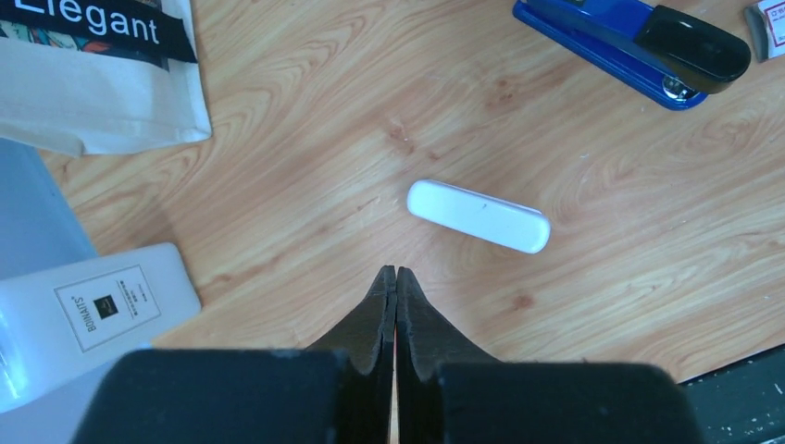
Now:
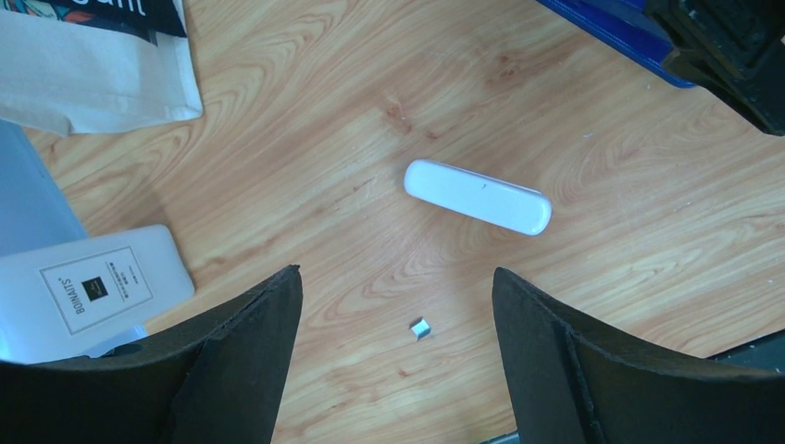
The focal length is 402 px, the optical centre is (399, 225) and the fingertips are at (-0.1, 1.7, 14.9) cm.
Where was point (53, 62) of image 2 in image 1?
[72, 90]
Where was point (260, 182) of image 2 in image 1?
[266, 201]
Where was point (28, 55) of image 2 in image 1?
[49, 84]
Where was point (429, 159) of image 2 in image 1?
[431, 179]
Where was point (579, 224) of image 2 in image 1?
[578, 241]
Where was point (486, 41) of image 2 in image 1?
[485, 66]
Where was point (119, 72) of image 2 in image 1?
[133, 98]
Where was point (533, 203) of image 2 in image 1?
[532, 223]
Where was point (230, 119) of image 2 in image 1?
[237, 141]
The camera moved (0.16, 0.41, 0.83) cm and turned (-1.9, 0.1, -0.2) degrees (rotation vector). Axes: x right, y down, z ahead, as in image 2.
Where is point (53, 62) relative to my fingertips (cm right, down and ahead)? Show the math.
In image 1: (72, 90)
Lens distortion: small
Without the rotation = (72, 90) rotated by (1.9, -0.1, 0.2) degrees = (67, 74)
Parallax in x = 67 - 53 = 14 px
Pixels from centre = 67 - 399 = -332 px
Depth = (focal length * move right - pixels from centre * move ahead) / parallax = (402 * 0.16 - (-332) * 0.83) / 14 = (64.32 - (-275.56)) / 14 = 339.88 / 14 = 24.3 cm
Right of the camera ≈ -21.3 cm
Down from the camera ≈ -10.0 cm
From the fingertips = (right, down, depth) - fingertips = (-21.3, -10.0, 24.3) - (-0.1, 1.7, 14.9) = (-21.2, -11.7, 9.4) cm
Is that point where the fingertips would close? no
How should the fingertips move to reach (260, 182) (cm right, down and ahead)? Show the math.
In image 1: (266, 201)
Lens distortion: small
Without the rotation = (266, 201) rotated by (1.9, -0.1, 0.2) degrees = (265, 187)
Parallax in x = 265 - 260 = 5 px, too small to triangulate
Depth by eye ≈ 35.1 cm
Right of the camera = (x - centre x) * depth / focal length = (260 - 399) * 35.1 / 402 = -12.1 cm
Down from the camera = (y - centre y) * depth / focal length = (182 - 225) * 35.1 / 402 = -3.8 cm
From the fingertips = (right, down, depth) - fingertips = (-12.1, -3.8, 35.1) - (-0.1, 1.7, 14.9) = (-12.0, -5.5, 20.2) cm
Is that point where the fingertips would close? no
